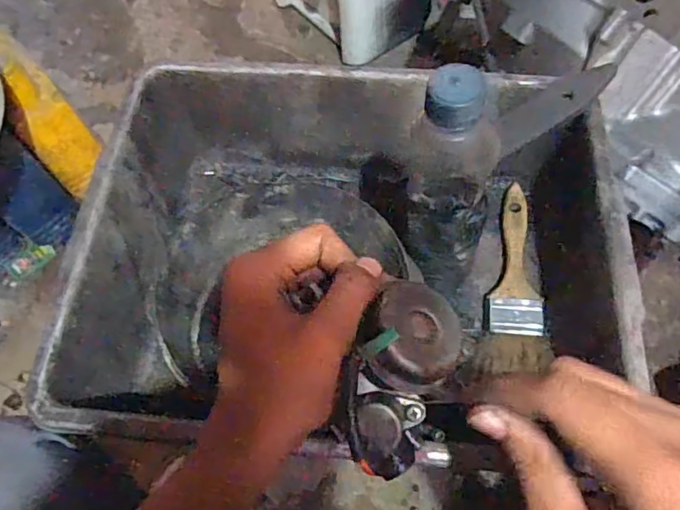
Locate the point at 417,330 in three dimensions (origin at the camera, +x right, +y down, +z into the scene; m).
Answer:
(0.038, 0.037, 0.262)

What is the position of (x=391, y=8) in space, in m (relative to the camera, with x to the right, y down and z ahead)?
(0.100, -0.482, 1.061)

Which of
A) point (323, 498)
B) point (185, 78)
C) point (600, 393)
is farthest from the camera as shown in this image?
point (323, 498)

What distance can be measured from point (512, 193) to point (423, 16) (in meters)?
0.701

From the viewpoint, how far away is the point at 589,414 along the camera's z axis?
0.189 meters

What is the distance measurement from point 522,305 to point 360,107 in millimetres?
220

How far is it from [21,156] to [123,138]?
0.567 m

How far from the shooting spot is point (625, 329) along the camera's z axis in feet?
1.154

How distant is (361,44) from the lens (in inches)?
42.25

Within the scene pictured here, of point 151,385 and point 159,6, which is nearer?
point 151,385

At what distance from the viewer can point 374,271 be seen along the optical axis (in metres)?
0.273

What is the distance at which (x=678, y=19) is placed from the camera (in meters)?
0.973

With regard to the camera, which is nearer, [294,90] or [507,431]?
[507,431]

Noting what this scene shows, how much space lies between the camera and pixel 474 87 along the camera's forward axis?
0.289 m

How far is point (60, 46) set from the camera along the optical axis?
1144mm

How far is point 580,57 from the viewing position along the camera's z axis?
570 millimetres

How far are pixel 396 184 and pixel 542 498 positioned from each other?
13.79 inches

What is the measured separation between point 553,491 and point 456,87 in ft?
0.644

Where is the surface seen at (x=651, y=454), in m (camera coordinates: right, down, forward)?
(0.102, 0.065, 0.178)

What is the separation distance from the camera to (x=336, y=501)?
0.743 metres

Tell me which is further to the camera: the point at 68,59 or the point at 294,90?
the point at 68,59

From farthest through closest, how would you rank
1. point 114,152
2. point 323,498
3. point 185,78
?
point 323,498 → point 185,78 → point 114,152

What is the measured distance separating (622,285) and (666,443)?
0.202 metres
